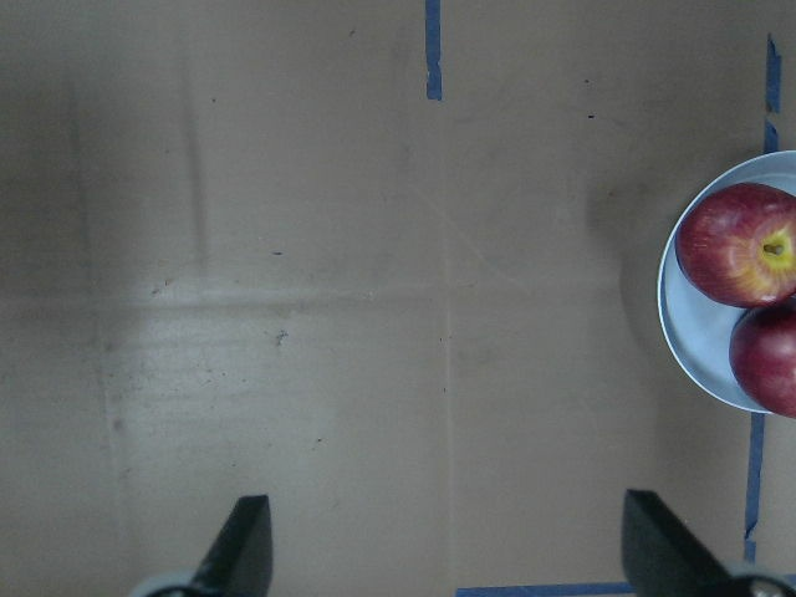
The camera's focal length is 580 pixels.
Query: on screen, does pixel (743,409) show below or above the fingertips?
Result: above
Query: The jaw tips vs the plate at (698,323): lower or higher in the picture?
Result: lower
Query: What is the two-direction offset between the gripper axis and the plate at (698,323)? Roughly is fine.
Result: 200 mm right, 14 mm up
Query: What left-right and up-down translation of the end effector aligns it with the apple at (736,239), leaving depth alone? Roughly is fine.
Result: 187 mm right, 75 mm up
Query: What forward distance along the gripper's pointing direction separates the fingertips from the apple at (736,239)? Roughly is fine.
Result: 194 mm
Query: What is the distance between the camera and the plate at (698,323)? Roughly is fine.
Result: 415 mm
